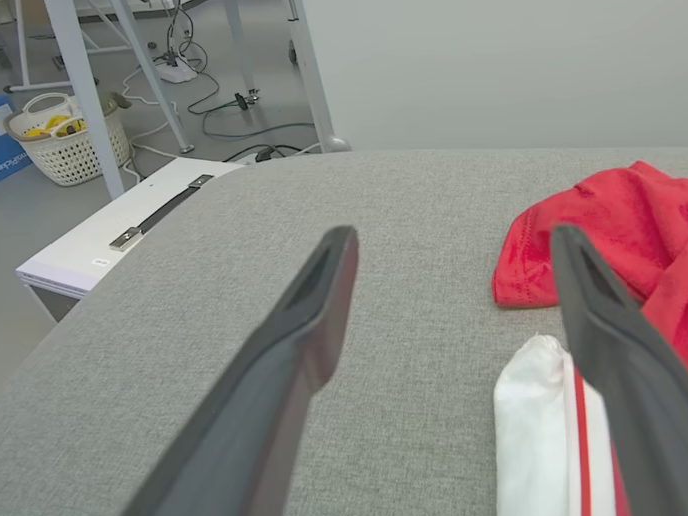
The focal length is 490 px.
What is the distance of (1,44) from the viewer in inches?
87.79

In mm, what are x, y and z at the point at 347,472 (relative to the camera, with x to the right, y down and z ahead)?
(3, 95, 229)

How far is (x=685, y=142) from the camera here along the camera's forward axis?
551 millimetres

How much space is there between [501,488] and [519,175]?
0.251m

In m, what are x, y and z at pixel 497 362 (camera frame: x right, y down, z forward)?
(0.078, 0.054, 0.246)

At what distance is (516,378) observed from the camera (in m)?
0.219

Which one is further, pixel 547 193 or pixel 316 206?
pixel 316 206

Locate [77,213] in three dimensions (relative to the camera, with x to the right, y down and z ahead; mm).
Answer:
(-628, -111, 1276)

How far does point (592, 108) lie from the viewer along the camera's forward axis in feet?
1.879

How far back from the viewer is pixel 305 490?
0.229 m

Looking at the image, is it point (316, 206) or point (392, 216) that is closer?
point (392, 216)

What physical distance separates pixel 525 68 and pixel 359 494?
0.539 m

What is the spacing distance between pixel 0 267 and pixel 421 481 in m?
1.216

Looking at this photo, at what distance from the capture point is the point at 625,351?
0.224ft

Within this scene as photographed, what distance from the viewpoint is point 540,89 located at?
0.583 m

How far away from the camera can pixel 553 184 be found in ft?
1.155

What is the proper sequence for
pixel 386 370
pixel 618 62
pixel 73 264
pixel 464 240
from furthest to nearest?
pixel 73 264 > pixel 618 62 > pixel 464 240 > pixel 386 370

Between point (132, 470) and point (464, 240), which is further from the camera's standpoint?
point (464, 240)

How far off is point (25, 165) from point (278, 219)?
1459 millimetres

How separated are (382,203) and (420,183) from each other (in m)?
0.040

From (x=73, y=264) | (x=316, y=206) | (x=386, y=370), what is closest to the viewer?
(x=386, y=370)

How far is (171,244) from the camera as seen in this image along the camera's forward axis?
1.377 ft

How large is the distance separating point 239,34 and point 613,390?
1.626 m
